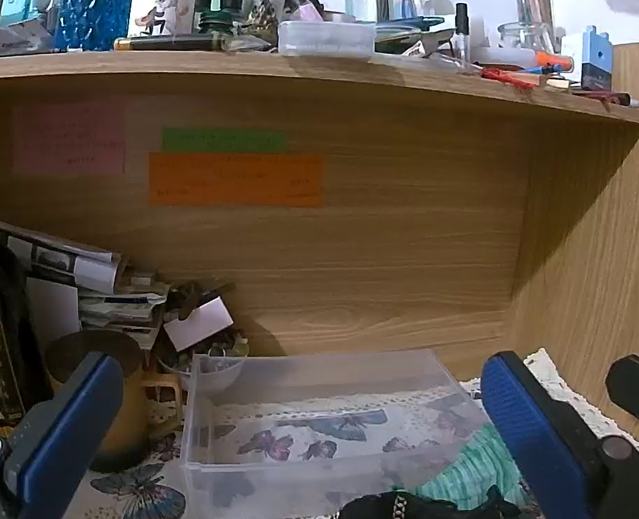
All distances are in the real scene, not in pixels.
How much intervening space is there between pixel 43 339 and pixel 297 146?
34.9cm

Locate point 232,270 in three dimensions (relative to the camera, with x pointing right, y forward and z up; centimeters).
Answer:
(-10.5, 51.6, -1.4)

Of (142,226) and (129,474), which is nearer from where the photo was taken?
(129,474)

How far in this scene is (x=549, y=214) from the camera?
53.8 centimetres

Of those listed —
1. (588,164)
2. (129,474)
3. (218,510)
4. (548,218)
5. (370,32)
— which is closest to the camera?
(370,32)

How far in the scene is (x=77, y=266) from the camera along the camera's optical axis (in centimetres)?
34.3

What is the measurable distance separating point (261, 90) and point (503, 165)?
0.37 metres

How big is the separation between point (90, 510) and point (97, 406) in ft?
0.97

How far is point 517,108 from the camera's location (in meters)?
0.37

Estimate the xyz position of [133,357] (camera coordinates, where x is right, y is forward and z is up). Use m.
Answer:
(-0.157, 0.339, -0.085)

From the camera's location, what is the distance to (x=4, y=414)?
265 mm

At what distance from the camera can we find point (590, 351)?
0.46 m

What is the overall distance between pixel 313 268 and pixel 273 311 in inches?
2.93

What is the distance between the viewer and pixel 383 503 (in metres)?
0.25

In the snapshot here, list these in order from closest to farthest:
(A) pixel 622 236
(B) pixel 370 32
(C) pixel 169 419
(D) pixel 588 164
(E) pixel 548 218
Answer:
(B) pixel 370 32 < (C) pixel 169 419 < (A) pixel 622 236 < (D) pixel 588 164 < (E) pixel 548 218

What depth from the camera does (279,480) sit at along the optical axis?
287 mm

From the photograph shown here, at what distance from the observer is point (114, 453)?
1.053 feet

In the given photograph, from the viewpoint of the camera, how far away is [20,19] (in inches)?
11.22

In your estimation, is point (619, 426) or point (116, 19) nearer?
point (116, 19)

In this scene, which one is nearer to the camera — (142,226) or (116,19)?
(116,19)

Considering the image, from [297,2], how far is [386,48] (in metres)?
0.13

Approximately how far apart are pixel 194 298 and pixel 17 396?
8.50 inches

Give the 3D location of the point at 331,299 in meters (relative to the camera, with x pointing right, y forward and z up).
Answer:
(0.015, 0.559, -0.052)
